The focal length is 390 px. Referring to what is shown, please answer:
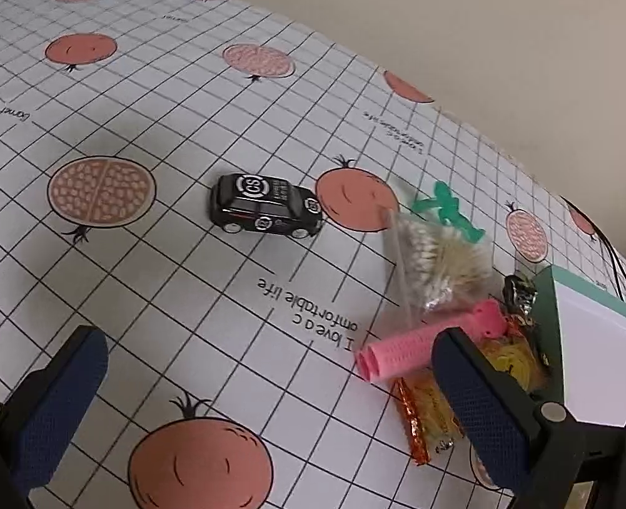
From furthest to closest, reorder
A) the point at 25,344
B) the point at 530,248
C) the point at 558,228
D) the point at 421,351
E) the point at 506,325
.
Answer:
the point at 558,228
the point at 530,248
the point at 506,325
the point at 421,351
the point at 25,344

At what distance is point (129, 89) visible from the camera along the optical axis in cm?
26.7

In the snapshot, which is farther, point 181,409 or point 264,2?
point 264,2

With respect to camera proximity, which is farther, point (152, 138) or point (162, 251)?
point (152, 138)

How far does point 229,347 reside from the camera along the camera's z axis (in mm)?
200

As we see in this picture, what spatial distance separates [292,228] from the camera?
0.24 m

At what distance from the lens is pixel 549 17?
1.060ft

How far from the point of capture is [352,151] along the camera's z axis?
0.32 metres

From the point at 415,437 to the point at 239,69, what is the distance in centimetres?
33.2

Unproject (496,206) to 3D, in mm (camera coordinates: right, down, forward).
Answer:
(188, -44, 356)

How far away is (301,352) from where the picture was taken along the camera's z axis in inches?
8.40

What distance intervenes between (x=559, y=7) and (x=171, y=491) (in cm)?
55.5

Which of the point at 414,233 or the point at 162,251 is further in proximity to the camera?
the point at 414,233

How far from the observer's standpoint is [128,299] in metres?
0.19

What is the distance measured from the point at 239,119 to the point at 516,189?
311mm

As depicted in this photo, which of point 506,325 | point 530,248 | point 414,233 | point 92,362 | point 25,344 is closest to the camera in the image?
point 92,362

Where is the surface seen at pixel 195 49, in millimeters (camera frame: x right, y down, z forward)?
(-111, -200, 323)

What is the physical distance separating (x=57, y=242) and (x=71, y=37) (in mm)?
242

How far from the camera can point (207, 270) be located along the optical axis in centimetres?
21.7

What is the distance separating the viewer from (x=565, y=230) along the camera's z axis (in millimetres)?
392

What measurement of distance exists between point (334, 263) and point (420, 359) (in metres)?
0.08

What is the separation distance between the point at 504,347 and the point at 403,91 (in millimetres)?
305

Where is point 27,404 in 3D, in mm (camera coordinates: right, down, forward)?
(-60, 35, 62)
